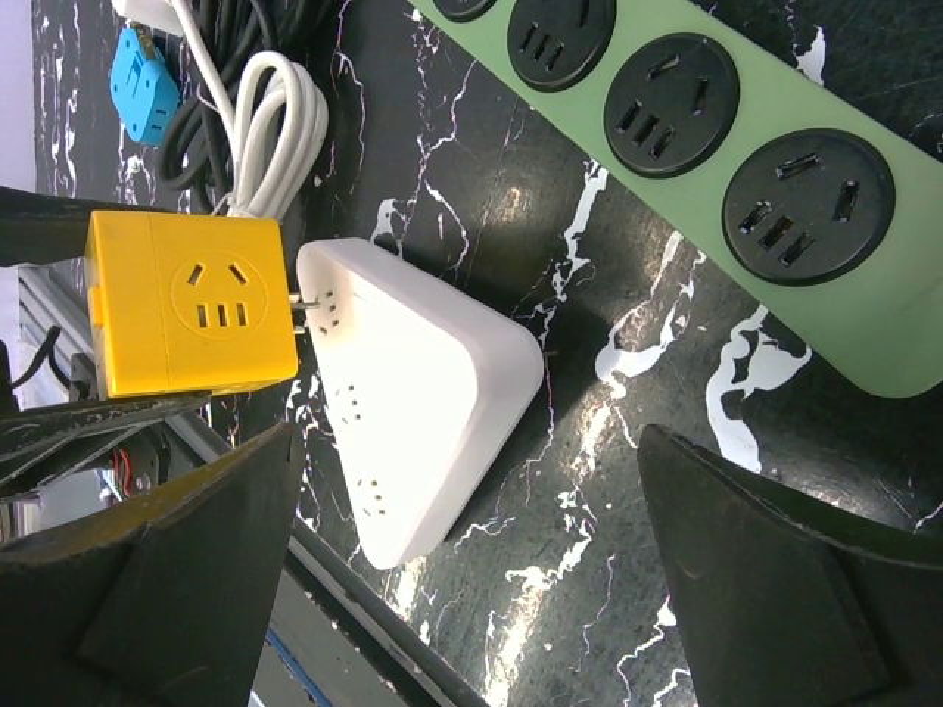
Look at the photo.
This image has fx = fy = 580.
Which edge should a side-to-side scan start from, left or right, if the white triangular socket adapter at [430, 376] is meant to come after the green power strip at [873, 320]? -> Right.
Pushing it toward the image centre, which direction does the yellow plug at [187, 290] go: right or left? -> Right.
If this photo were rotated 180 degrees, which side would the green power strip at [873, 320] be on, right or left? -> Left.
For a person standing where the camera is and facing the same way, which hand, right or left, is farther from the yellow plug at [187, 290]? -> Right.
Would the white triangular socket adapter at [430, 376] lead if the green power strip at [873, 320] and the white triangular socket adapter at [430, 376] got reeled in toward the camera together? -> No.
